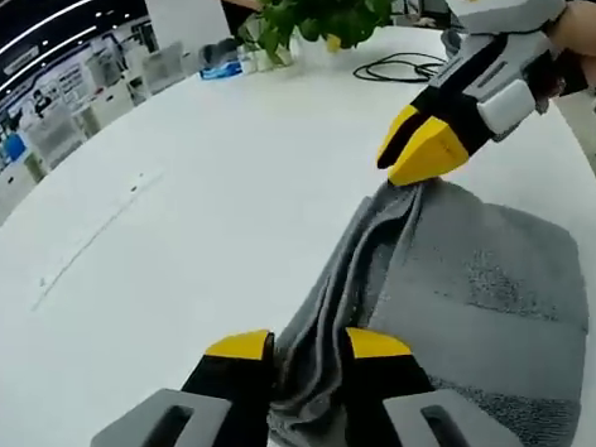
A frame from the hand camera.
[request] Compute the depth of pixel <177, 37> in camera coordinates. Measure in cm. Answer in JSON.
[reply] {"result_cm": 245.2}
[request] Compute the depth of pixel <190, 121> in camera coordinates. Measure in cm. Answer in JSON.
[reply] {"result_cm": 46.9}
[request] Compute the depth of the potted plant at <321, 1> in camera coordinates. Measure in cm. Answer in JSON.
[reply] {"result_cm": 41.9}
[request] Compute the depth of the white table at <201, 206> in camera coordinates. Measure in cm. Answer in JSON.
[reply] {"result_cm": 27.2}
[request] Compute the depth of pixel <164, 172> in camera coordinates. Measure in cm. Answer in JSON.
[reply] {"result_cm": 34.4}
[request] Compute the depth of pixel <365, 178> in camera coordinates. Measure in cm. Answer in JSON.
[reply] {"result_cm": 25.8}
